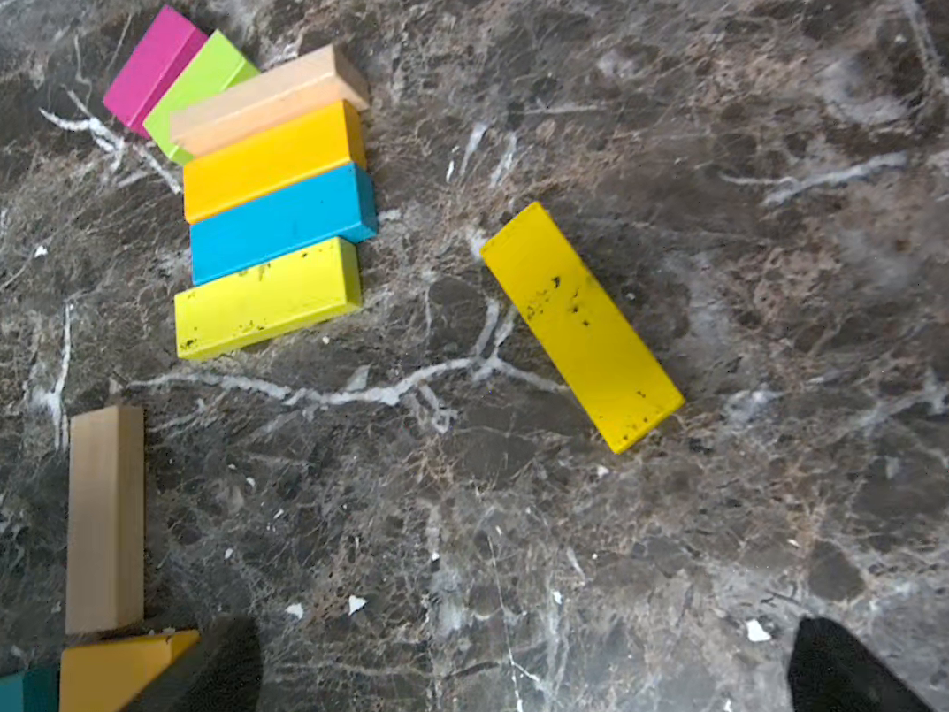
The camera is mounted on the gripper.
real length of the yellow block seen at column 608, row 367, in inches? 3.5 inches.
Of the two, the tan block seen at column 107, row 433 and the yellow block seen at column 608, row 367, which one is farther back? The tan block.
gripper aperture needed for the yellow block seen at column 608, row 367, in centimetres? 2.9 centimetres.
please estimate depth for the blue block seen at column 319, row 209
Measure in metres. 0.265 metres.
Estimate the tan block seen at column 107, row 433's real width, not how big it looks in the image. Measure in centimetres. 3.4 centimetres.
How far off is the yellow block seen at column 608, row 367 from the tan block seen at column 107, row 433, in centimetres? 23.3 centimetres.
